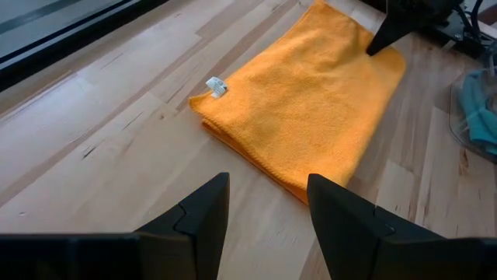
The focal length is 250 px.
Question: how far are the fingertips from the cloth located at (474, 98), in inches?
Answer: 15.1 in

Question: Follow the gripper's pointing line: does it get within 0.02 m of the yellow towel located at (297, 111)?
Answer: no

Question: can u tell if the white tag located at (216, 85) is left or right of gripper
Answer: left

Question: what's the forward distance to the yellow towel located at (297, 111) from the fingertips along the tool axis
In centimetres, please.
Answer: 18.9 cm

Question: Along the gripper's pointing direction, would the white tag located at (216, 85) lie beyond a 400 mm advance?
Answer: no

